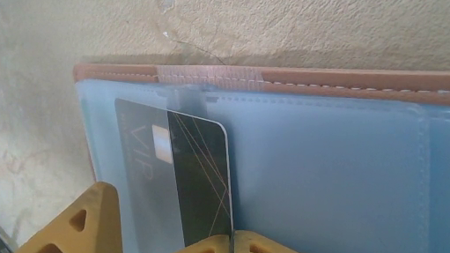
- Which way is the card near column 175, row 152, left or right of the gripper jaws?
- Easy: left.
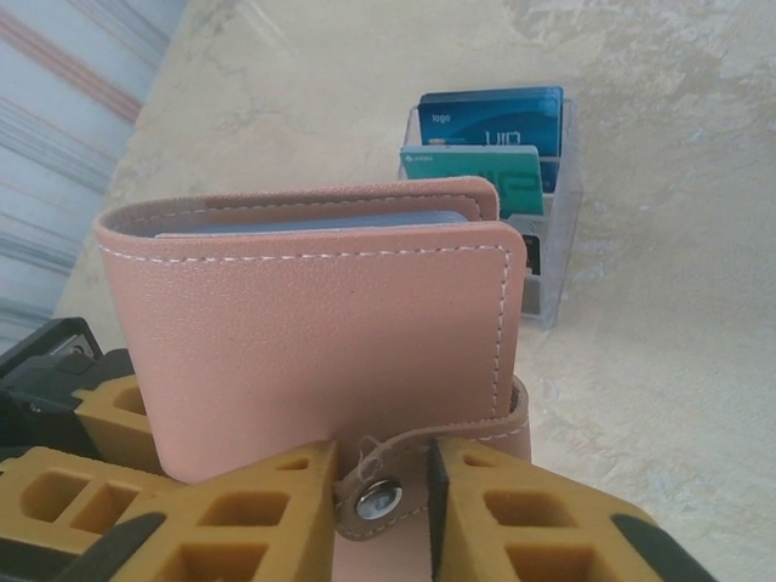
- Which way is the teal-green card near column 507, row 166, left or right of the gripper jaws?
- Easy: right.
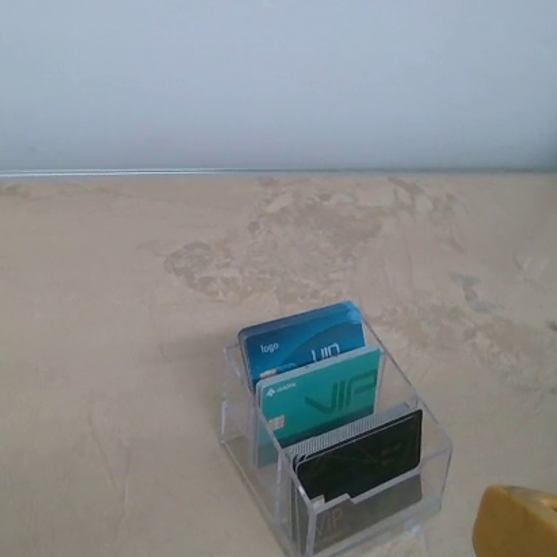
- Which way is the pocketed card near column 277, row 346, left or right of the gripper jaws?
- Easy: right.
